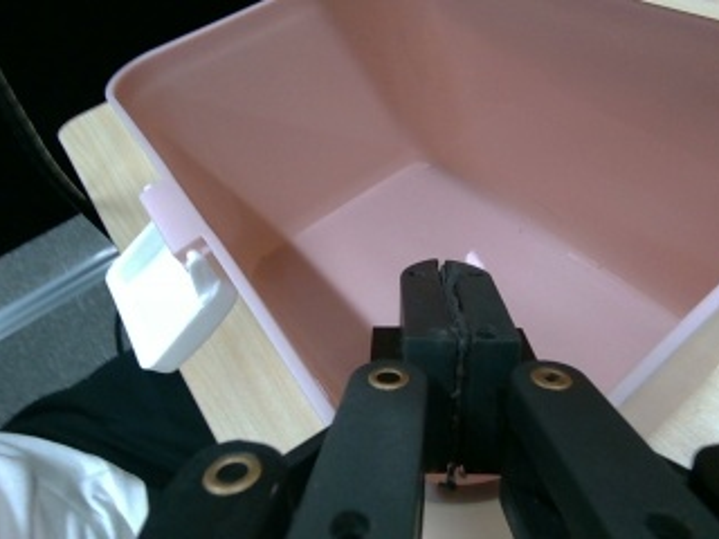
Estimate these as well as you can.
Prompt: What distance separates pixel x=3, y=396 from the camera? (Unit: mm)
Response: 1097 mm.

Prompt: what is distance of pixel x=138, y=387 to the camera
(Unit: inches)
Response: 13.6 in.

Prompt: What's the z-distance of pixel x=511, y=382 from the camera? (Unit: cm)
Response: 7.0 cm.

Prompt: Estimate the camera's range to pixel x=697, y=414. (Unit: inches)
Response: 7.3 in.

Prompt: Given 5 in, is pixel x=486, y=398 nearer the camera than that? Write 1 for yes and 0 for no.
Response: 1

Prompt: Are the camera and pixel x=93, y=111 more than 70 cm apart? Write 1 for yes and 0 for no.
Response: 0

